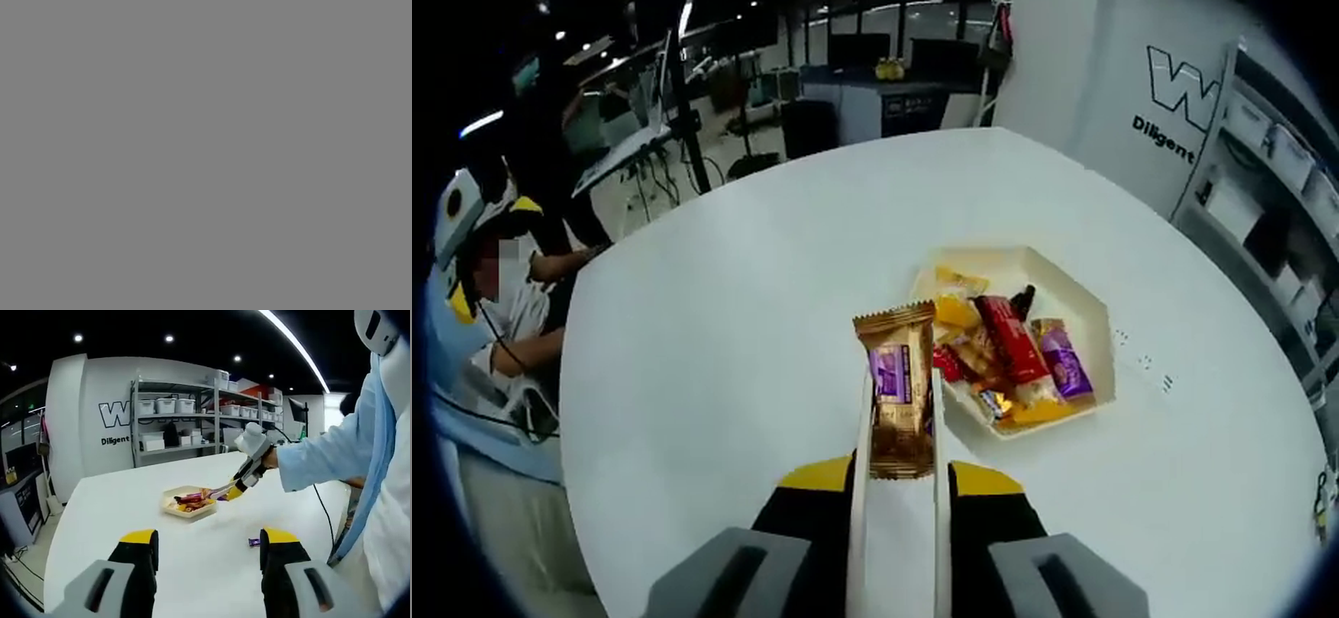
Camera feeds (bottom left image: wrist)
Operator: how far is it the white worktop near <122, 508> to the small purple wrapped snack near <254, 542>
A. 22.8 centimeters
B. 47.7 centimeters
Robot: B
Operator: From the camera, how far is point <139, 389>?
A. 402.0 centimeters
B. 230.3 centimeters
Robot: B
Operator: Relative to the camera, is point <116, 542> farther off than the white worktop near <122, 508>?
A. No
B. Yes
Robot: A
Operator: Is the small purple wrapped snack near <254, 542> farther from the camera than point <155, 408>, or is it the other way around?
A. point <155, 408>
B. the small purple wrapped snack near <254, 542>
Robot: A
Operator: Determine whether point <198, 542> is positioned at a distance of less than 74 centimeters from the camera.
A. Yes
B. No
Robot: A
